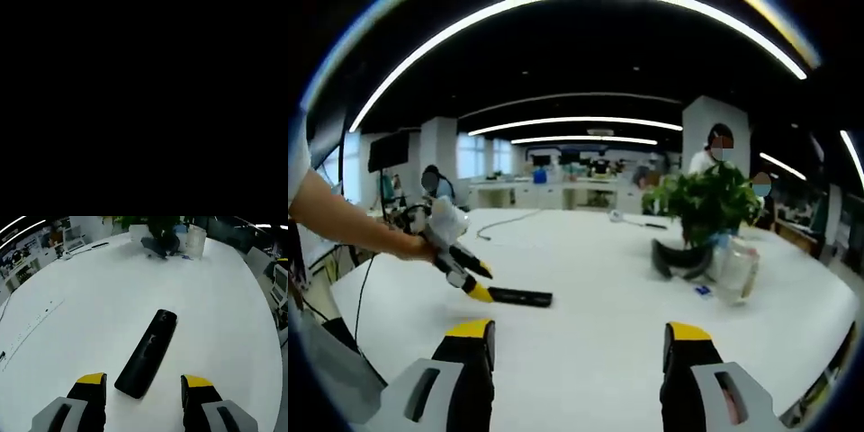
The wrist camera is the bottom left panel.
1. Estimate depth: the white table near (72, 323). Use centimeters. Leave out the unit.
21.4
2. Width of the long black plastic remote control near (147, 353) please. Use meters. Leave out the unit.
0.041
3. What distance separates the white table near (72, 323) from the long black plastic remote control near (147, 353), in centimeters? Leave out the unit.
16.9
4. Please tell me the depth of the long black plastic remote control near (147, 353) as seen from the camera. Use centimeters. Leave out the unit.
15.9
